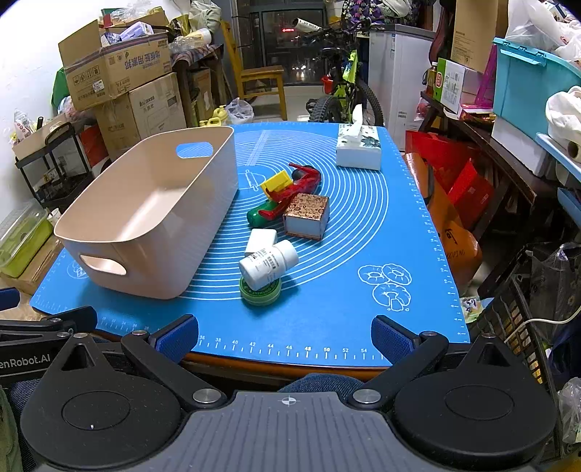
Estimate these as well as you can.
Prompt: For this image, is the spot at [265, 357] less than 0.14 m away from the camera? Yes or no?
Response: No

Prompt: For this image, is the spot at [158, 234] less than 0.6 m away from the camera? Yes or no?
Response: Yes

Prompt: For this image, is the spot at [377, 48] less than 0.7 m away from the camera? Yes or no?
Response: No

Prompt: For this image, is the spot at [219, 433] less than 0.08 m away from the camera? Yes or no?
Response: Yes

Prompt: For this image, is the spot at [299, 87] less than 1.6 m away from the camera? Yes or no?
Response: No

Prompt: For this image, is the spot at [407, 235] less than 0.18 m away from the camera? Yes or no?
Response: No

